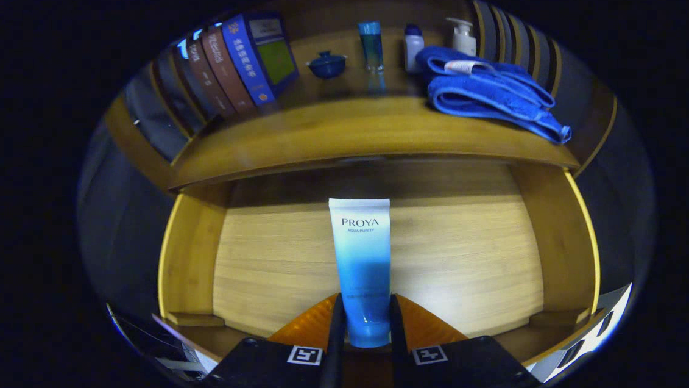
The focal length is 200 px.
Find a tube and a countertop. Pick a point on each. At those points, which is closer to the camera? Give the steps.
Tube: at (362, 265), depth ≈ 12.6 cm
Countertop: at (340, 128), depth ≈ 17.5 cm
Depths: 12.6 < 17.5
Answer: tube
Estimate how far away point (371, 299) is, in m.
0.126
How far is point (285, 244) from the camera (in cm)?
25.5
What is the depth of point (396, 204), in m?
0.264
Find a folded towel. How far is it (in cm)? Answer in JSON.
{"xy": [486, 88], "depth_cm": 12.5}
